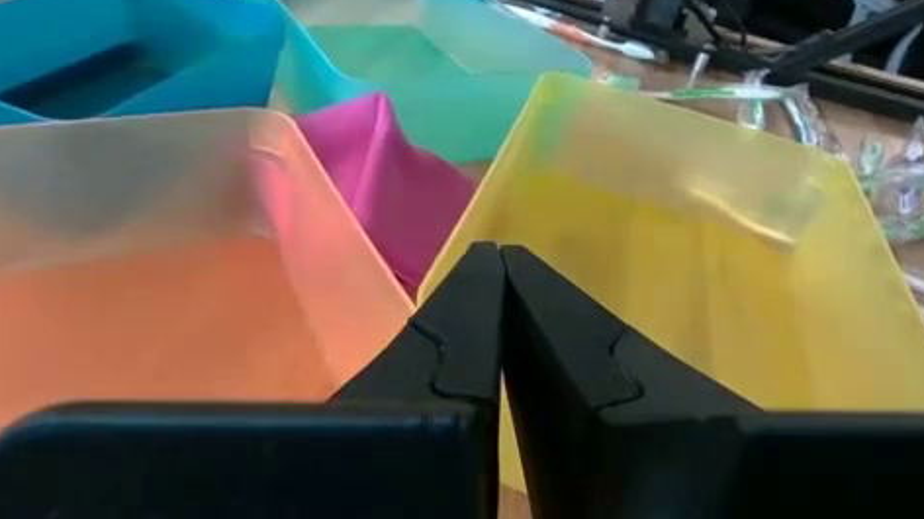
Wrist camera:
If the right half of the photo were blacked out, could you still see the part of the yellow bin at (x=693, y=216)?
No.

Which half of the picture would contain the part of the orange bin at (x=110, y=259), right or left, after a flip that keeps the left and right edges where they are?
Left.

